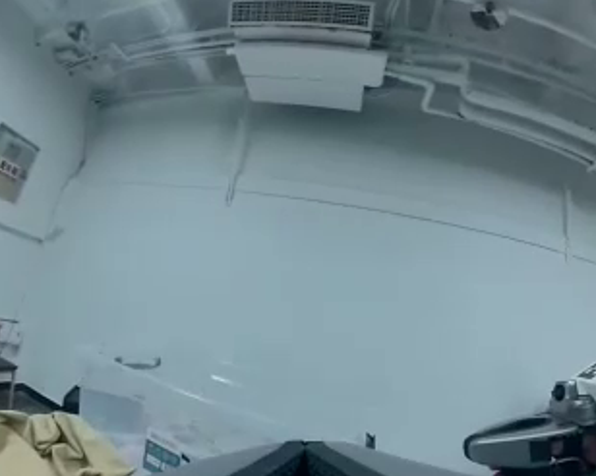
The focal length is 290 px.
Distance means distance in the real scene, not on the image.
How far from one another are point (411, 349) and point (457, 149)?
157.7 centimetres

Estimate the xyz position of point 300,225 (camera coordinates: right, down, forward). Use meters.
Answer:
(0.021, -0.091, 2.087)

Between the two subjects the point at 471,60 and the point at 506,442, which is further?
the point at 471,60

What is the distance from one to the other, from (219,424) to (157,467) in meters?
0.176

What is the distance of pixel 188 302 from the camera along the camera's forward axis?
1.986 metres

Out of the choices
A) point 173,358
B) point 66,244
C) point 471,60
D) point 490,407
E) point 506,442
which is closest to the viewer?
point 506,442

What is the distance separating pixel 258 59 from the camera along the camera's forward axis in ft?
6.240

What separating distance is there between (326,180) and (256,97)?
33.92 inches

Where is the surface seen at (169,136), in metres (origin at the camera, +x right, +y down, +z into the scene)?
(-1.145, -0.949, 2.541)

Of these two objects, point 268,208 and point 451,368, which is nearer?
point 451,368

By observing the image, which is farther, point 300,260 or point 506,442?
point 300,260

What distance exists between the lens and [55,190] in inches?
94.10

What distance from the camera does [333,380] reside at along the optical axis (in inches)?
66.24

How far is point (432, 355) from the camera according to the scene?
1661 millimetres

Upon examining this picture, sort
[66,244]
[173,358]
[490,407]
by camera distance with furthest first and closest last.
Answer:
1. [66,244]
2. [490,407]
3. [173,358]

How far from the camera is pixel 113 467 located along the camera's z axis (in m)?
0.374

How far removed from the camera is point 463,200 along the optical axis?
2016 millimetres

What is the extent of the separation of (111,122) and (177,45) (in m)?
1.171

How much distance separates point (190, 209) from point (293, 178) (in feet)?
2.716

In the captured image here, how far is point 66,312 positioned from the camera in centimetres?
208.5

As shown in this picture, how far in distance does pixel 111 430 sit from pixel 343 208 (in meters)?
1.892

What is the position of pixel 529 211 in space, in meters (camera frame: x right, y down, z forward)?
(1.747, -0.271, 1.926)

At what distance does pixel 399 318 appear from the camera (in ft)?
5.817
